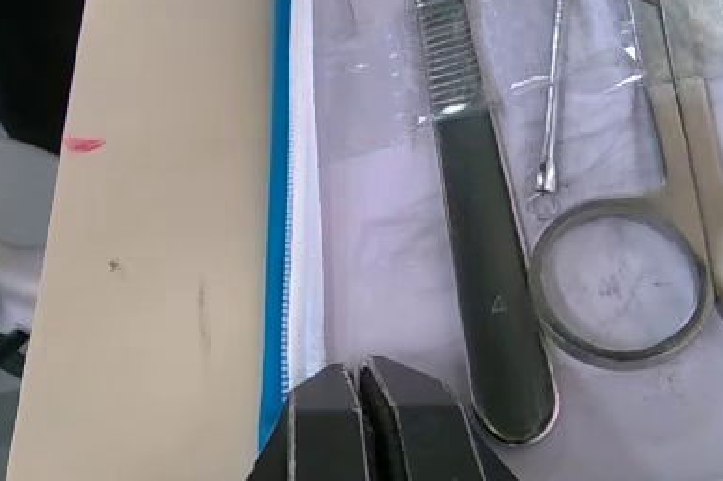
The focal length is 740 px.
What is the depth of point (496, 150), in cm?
12.2
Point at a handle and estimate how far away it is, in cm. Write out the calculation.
Pixel: (515, 398)
Opposite edges: (456, 286), (526, 272)
Size in pixels = √((526 − 456)² + (286 − 272)²) = 71 px
Actual size ≈ 1.0 cm
Depth = focal length × actual size / size in pixels = 740 × 1.0 / 71 = 10.4 cm
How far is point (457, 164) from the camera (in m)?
0.123
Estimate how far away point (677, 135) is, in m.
0.118
